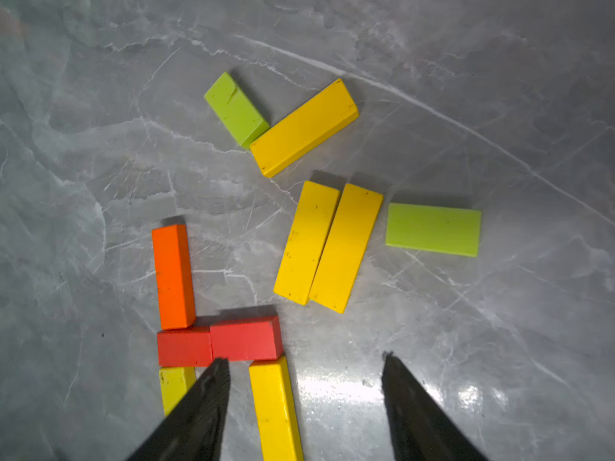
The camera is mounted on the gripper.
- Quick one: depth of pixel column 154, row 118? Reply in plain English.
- Depth: 261 mm.
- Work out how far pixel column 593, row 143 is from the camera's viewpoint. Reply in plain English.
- The camera is 179 mm from pixel column 593, row 143.
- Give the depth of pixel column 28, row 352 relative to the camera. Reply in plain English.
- Maybe 301 mm.
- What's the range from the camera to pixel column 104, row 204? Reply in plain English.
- I'd say 275 mm.
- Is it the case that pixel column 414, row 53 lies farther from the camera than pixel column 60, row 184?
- no
